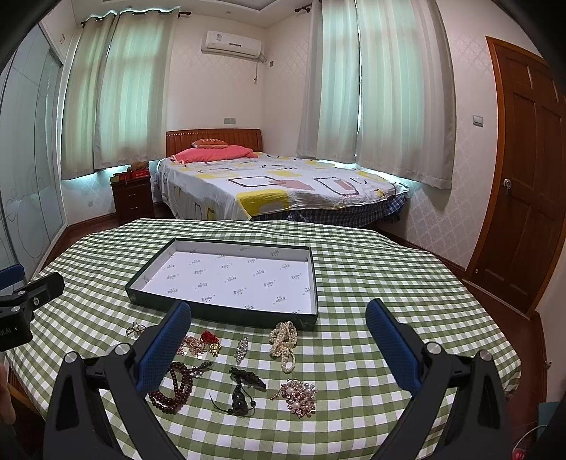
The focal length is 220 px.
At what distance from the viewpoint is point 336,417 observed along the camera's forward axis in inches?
6.96

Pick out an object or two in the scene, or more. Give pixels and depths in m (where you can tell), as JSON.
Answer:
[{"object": "rhinestone clip", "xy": [241, 349], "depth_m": 0.265}, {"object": "pearl string", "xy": [283, 341]}, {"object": "black pendant", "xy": [239, 404], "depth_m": 0.184}, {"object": "wooden door", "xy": [524, 198]}, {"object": "pearl brooch", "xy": [299, 393], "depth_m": 0.199}]

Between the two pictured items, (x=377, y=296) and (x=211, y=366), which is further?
(x=377, y=296)

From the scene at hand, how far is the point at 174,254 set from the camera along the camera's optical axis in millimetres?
487

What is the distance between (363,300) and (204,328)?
27.9cm

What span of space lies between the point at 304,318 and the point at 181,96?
112.77 inches

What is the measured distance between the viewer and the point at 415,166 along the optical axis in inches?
52.92

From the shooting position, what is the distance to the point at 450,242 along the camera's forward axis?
1.277 metres

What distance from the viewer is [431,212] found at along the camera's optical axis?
1.373 metres

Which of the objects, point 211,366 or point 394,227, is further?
point 394,227

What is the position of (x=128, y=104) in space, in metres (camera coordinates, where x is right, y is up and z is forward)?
(-1.669, 1.567, 1.632)

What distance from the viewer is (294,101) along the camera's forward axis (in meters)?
2.227

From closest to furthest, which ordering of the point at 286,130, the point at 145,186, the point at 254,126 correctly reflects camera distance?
1. the point at 145,186
2. the point at 286,130
3. the point at 254,126

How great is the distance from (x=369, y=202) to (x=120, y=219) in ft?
7.621

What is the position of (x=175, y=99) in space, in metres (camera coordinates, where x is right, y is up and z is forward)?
(-1.240, 1.758, 2.013)

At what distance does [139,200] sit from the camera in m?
1.936

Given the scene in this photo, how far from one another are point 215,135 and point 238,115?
47.8cm

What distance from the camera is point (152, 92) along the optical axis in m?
1.723
